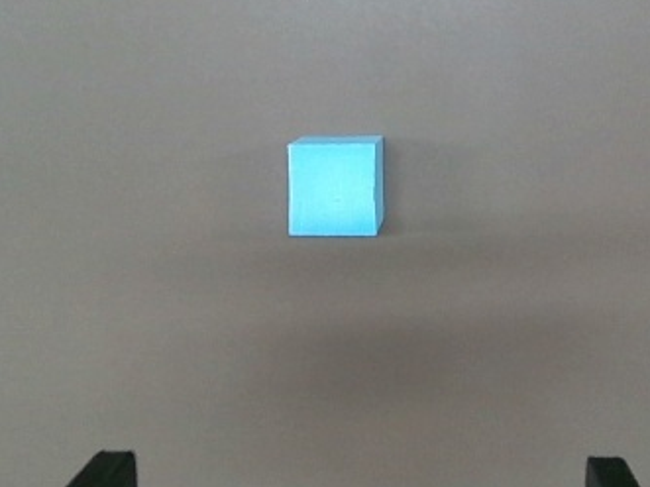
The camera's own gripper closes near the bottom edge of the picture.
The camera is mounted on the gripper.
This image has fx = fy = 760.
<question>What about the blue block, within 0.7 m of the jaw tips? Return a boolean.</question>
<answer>True</answer>
